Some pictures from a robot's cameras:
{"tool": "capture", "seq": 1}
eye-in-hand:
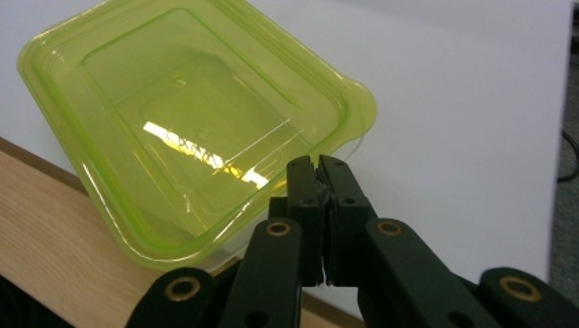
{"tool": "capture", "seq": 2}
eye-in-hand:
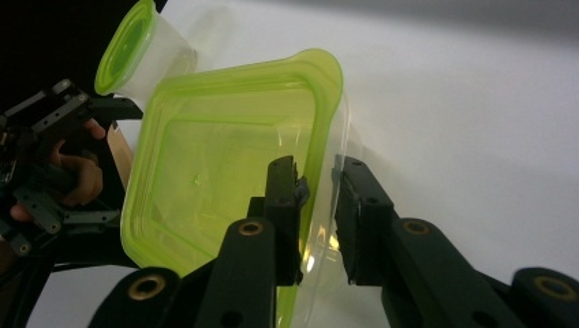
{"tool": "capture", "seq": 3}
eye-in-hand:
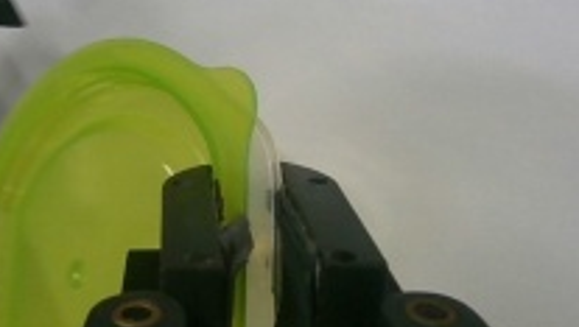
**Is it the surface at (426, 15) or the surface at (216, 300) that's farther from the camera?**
surface at (426, 15)

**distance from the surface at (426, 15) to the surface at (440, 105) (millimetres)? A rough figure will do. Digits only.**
29

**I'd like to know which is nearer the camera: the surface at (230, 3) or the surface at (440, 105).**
surface at (440, 105)

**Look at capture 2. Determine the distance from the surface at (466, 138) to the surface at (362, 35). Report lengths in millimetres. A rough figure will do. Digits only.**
91

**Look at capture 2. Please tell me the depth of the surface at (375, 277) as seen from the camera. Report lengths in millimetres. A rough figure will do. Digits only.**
77

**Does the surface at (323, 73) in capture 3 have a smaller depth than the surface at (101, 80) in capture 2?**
Yes.

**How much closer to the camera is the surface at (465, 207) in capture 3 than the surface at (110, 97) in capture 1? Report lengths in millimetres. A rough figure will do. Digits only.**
42

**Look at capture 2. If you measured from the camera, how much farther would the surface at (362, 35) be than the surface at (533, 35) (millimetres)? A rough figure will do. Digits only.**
58

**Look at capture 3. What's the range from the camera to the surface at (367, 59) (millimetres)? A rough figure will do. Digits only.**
186

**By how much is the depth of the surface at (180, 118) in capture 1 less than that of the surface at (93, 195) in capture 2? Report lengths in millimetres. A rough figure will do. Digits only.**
82

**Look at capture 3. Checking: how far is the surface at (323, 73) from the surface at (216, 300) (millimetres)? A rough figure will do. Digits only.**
126

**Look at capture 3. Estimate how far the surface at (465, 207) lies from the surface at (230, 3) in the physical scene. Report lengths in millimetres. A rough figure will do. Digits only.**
119

